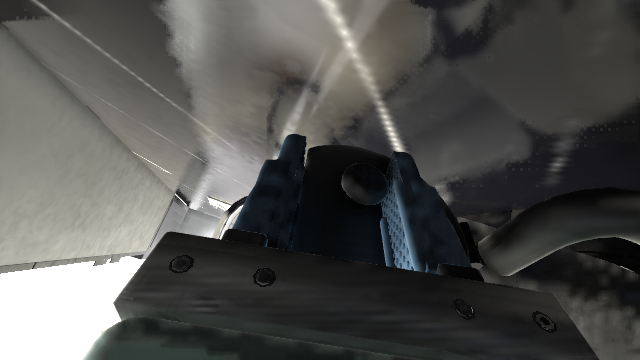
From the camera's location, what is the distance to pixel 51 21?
31.4cm

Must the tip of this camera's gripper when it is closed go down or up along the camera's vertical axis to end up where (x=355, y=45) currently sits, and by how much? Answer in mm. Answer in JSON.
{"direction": "up", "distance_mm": 93}

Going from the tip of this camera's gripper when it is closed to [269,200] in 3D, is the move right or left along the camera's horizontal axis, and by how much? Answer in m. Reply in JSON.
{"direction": "left", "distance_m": 0.031}

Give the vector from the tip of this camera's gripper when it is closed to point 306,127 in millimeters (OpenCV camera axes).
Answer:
(-30, -59, 206)

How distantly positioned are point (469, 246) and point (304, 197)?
0.098m

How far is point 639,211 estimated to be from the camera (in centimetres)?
12.5

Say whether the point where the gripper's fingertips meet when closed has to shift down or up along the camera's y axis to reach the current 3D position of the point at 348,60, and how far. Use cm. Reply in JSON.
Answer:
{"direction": "up", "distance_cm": 8.9}

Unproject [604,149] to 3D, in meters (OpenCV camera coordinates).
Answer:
(0.232, -0.025, 0.231)

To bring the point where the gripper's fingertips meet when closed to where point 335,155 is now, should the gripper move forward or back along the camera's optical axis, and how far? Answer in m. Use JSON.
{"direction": "forward", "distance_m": 0.024}

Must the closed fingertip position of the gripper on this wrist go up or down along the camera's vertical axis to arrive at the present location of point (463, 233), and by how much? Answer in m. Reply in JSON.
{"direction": "down", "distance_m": 0.039}

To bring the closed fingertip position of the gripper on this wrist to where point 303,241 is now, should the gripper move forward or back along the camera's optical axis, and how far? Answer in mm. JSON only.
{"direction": "back", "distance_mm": 24}

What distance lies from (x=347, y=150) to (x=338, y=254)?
79mm

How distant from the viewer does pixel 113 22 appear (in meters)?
0.280

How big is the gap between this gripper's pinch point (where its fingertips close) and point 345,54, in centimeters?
11.6

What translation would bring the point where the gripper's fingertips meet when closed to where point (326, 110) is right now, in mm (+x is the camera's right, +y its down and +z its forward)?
(-6, -68, 154)

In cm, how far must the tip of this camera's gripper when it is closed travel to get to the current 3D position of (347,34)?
11.1

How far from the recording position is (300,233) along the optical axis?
0.435 ft

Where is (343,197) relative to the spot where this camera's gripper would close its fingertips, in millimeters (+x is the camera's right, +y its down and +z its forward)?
(-1, 17, -1)

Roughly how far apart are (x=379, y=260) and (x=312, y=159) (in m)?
0.072

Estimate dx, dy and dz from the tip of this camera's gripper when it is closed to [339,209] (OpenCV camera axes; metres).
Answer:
(-0.003, 0.023, -0.008)
